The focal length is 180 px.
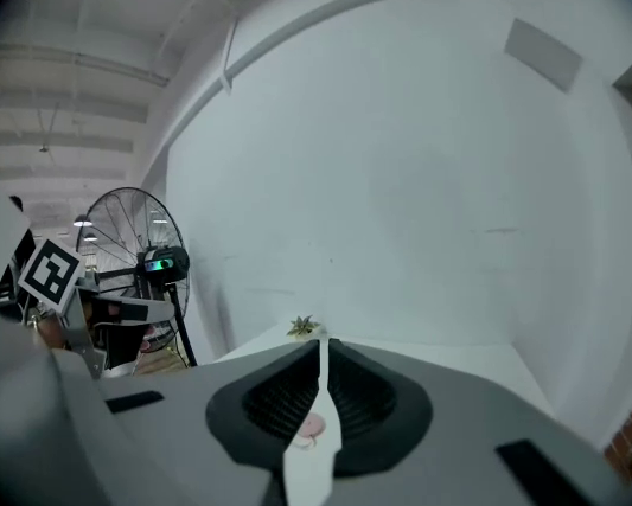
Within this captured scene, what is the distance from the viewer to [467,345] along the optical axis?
35.3 cm

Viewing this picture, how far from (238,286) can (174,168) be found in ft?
3.981

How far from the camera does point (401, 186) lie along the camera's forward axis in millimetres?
420

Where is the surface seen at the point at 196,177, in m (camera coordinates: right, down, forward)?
(-0.753, -0.469, 0.966)

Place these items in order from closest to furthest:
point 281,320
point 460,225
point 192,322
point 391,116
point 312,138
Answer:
1. point 460,225
2. point 391,116
3. point 312,138
4. point 281,320
5. point 192,322

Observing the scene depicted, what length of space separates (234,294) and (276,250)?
0.375 m

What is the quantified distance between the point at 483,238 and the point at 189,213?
1.444 m

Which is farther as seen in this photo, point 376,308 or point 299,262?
point 299,262

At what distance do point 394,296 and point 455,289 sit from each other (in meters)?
0.163

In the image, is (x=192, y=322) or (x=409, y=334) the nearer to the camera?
(x=409, y=334)

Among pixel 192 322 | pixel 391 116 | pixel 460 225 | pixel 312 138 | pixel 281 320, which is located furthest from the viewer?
pixel 192 322

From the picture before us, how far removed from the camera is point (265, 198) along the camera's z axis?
0.665 m

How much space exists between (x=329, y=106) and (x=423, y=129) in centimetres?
31.5

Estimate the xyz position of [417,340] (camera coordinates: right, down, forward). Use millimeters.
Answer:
(282, 247, 427)

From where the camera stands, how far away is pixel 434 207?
0.384 m

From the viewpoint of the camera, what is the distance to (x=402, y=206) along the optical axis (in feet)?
1.393

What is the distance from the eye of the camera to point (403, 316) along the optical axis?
44.5cm

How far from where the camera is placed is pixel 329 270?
55.3cm

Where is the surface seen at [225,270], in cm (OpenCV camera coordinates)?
(-45.0, 8.9, 84.9)

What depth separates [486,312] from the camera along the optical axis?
1.080 feet

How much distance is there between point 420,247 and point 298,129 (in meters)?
0.556

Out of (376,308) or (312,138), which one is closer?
(376,308)

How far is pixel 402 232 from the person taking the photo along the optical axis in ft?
1.415
